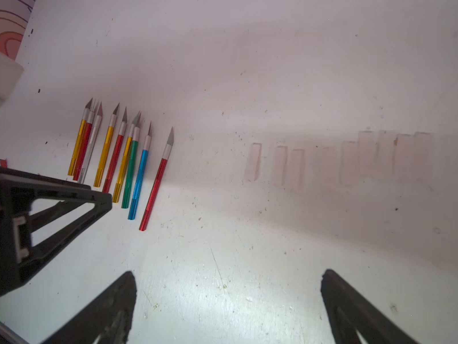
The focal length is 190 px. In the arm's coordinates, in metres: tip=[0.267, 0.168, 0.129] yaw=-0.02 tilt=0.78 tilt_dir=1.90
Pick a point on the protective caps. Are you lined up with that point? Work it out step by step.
Protective caps: at (329, 166)
Where the gripper would land if lowered straight down: (267, 253)
Error right in the image: about 0.068 m
Error up in the image: about 0.082 m
Image right, in the arm's axes = (cos(yaw), sin(yaw)) = (cos(-0.02), sin(-0.02)) = (1.000, -0.020)
Image up, in the arm's axes = (-sin(yaw), cos(yaw)) = (0.020, 1.000)
Move = error right * image right + error up * image up = 0.068 * (1.000, -0.020) + 0.082 * (0.020, 1.000) = (0.070, 0.081) m
New position = tip + move = (0.267, 0.168) + (0.070, 0.081) = (0.337, 0.249) m
Distance to move = sqrt(0.070^2 + 0.081^2) = 0.107 m
Lined up (within 0.02 m)? 0.107 >= 0.02, so no
